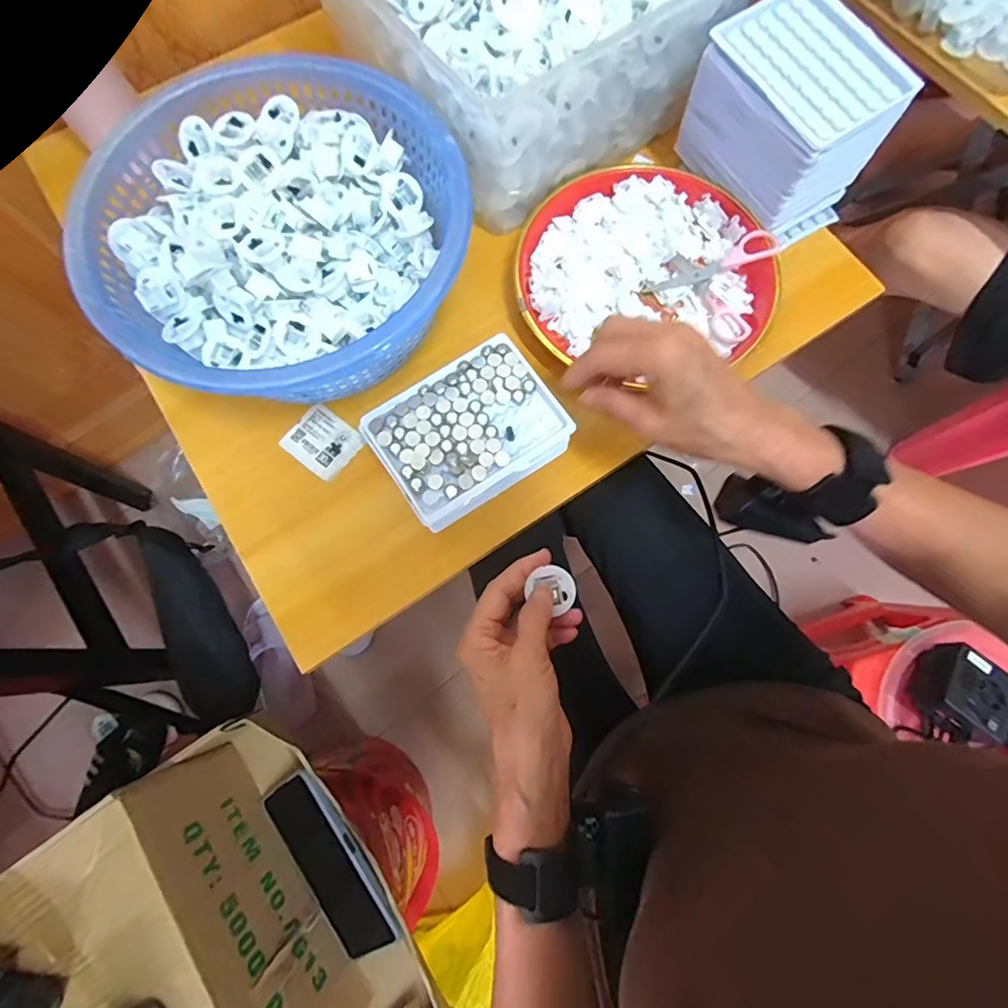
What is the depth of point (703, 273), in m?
0.43
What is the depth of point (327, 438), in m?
0.43
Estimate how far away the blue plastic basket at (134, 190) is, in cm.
40.8
